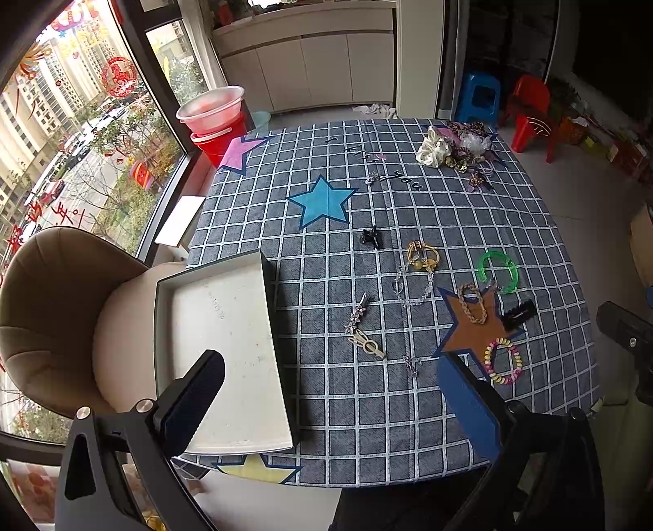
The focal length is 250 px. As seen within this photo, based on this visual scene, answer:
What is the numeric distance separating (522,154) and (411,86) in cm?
91.9

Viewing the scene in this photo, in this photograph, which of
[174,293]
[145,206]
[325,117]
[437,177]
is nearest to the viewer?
[174,293]

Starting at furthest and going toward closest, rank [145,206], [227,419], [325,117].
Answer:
1. [325,117]
2. [145,206]
3. [227,419]

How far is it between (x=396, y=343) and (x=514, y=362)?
0.195 meters

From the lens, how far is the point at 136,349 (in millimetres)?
495

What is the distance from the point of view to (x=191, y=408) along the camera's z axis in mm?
75

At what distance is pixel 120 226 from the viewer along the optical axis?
2.955ft

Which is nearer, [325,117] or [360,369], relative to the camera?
[360,369]

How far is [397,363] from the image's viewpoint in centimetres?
31.5

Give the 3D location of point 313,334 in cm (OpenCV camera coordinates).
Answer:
(-1.8, 9.8, 35.0)

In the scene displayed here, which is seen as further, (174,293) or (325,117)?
(325,117)

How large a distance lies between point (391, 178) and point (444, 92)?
1457 mm

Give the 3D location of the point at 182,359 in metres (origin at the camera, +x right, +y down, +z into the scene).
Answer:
(-0.237, 0.150, 0.347)

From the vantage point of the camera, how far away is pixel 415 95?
1347mm

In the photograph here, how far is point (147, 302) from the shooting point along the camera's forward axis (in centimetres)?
55.8

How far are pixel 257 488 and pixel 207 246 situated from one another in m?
0.896

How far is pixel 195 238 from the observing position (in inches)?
18.35

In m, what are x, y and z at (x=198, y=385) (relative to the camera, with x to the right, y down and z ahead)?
(-0.051, 0.046, 0.082)

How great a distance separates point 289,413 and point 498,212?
50.4cm

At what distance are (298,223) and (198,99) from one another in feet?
4.516

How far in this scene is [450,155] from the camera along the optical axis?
46.8cm

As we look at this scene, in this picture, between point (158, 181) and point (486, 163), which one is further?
point (158, 181)

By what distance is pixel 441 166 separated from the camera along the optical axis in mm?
485
